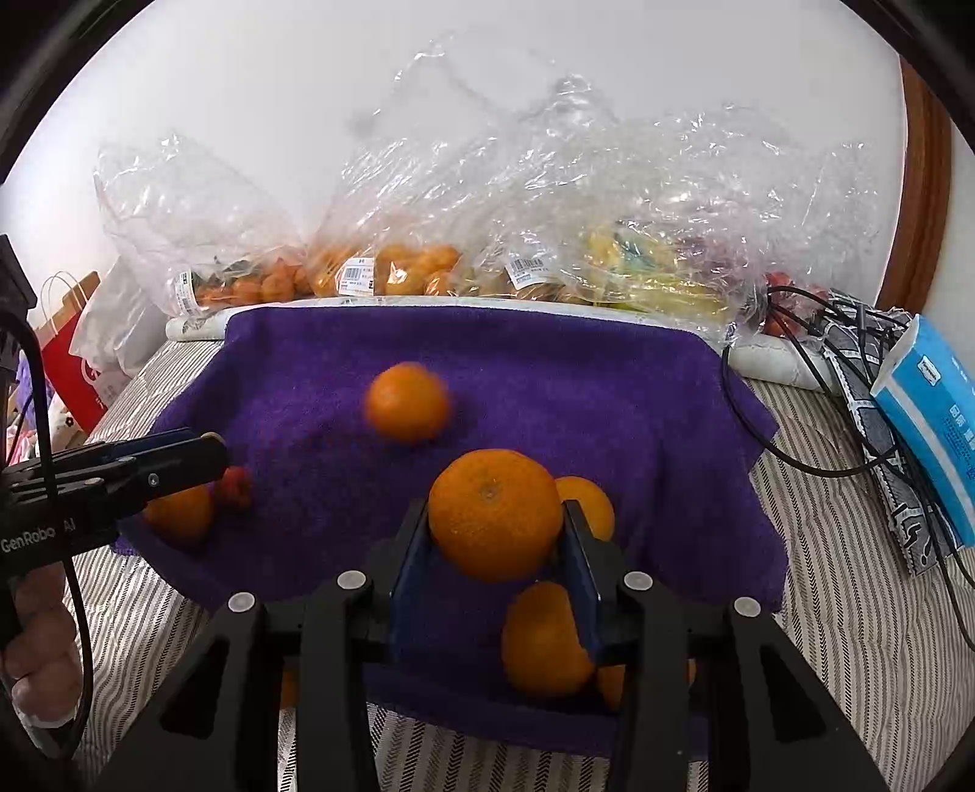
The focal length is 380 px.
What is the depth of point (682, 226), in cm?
21.9
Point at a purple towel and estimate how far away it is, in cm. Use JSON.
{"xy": [624, 408], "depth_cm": 20.0}
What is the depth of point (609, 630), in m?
0.067
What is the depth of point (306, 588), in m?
0.139
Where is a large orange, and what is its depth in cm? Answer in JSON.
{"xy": [495, 507], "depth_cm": 9.9}
